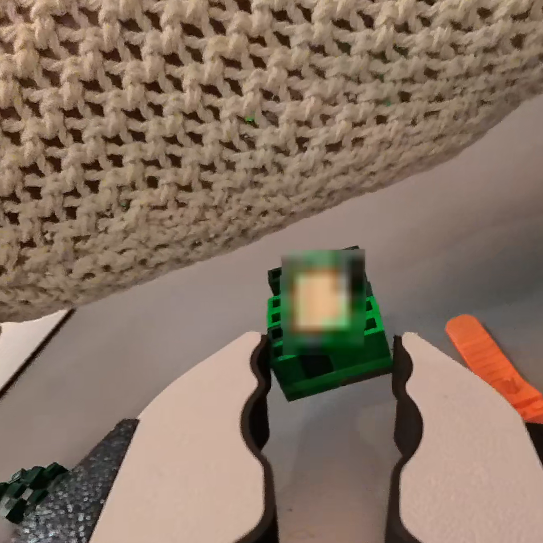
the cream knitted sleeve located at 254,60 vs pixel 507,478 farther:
cream knitted sleeve located at 254,60
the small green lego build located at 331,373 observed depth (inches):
5
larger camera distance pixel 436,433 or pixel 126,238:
pixel 126,238
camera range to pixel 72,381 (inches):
13
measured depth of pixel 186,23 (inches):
5
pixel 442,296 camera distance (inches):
9
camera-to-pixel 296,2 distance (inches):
5
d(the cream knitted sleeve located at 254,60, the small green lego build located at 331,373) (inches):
3
